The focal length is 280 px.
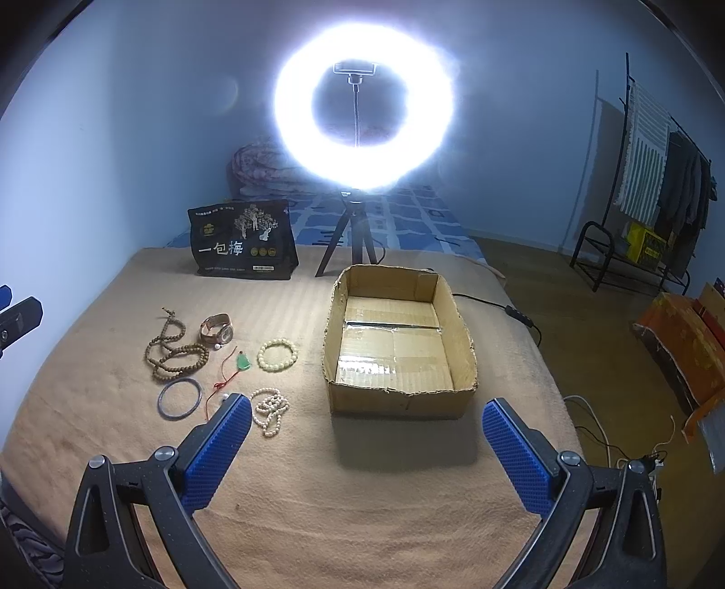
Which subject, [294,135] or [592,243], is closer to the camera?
[294,135]

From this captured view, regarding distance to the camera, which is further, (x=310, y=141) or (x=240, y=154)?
(x=240, y=154)

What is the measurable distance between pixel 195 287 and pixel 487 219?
182.5cm

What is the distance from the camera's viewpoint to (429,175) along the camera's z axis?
1587mm

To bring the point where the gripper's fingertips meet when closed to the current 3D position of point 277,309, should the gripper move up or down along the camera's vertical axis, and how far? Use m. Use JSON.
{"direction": "up", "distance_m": 0.046}

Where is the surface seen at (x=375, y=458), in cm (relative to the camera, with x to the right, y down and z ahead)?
(1.2, 15.6, 27.3)

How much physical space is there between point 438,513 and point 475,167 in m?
1.846

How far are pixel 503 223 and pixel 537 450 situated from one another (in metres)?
2.028

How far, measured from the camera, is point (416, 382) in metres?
0.351

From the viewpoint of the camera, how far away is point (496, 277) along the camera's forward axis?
0.648m

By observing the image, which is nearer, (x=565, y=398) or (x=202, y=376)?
(x=202, y=376)

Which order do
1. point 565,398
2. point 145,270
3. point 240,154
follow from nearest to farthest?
1. point 145,270
2. point 565,398
3. point 240,154

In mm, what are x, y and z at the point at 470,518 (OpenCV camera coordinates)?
(108, 209, 215)

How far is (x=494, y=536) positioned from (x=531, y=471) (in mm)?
239

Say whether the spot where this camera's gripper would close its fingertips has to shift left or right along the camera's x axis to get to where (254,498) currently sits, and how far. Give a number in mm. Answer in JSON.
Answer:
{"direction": "left", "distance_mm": 113}

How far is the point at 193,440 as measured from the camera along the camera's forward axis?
2.79 inches

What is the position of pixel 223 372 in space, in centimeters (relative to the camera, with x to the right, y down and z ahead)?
(-19.9, 8.1, 35.0)

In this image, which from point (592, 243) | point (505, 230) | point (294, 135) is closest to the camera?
point (294, 135)

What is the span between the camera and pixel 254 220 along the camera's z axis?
1.645 ft

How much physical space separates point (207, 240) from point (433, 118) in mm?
499

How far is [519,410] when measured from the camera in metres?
0.324

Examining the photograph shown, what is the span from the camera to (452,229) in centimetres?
90.6

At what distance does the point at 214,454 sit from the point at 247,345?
1.151 feet

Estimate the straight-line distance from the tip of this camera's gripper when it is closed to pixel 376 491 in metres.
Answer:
0.184

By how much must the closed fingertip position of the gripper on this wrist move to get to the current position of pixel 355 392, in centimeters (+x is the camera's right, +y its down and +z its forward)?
(-1.1, 4.2, 14.5)

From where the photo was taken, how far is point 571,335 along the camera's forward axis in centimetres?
99.6

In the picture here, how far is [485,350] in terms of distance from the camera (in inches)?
16.42
